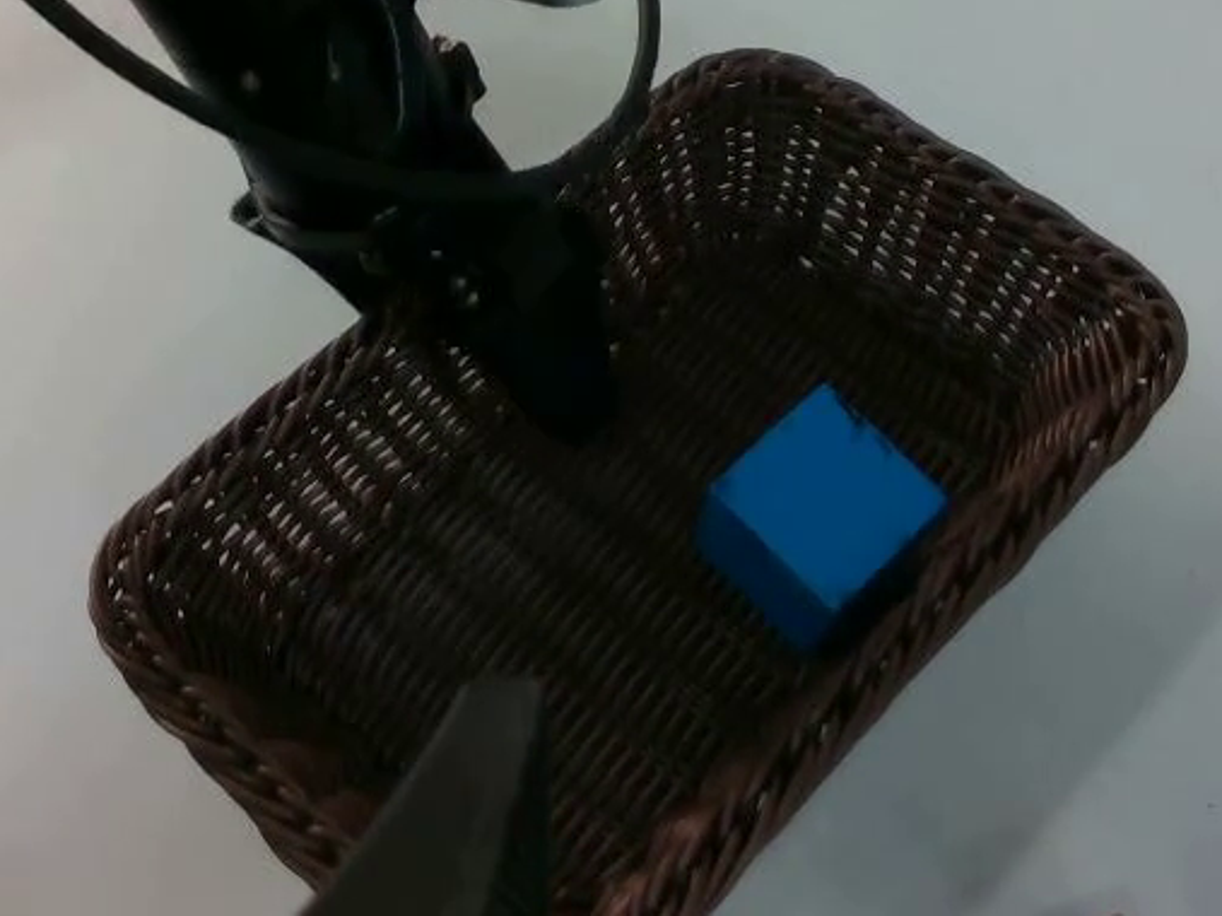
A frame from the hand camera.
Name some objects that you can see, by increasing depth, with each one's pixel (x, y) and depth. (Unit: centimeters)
blue cube: [823, 502], 41.5 cm
brown wicker basket: [302, 603], 45.9 cm

